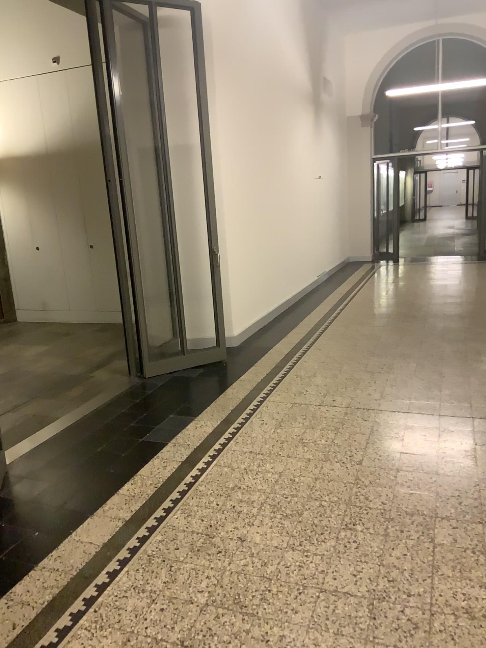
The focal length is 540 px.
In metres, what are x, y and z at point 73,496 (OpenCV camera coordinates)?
(-0.88, 0.94, 2.82)

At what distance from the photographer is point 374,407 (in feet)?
12.3

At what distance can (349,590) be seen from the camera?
6.74 feet

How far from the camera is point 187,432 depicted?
11.6 feet

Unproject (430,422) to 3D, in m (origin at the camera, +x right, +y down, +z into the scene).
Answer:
(1.21, 0.68, 3.45)

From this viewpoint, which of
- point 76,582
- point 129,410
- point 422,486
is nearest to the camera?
point 76,582

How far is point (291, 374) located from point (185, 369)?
99 centimetres

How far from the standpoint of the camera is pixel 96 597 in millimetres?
2092

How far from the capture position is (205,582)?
84.4 inches

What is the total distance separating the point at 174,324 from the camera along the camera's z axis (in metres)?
4.82

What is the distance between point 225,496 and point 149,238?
8.44 feet

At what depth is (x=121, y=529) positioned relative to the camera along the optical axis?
251cm

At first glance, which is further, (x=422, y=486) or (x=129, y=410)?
(x=129, y=410)

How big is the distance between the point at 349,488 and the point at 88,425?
1.89 m

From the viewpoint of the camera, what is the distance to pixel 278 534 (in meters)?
2.42

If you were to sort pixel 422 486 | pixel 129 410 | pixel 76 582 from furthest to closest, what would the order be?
1. pixel 129 410
2. pixel 422 486
3. pixel 76 582

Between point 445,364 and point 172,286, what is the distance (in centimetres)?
244

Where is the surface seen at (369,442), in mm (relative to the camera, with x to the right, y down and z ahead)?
(767, 758, 3230)

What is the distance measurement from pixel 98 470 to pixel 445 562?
6.16ft

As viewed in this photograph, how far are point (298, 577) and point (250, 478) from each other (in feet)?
2.70

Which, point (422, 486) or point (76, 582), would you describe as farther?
point (422, 486)

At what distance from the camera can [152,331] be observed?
15.4ft
